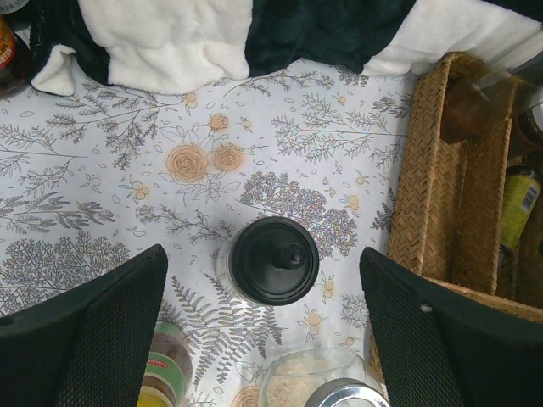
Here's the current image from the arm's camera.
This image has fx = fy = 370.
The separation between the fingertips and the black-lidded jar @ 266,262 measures ten centimetres.
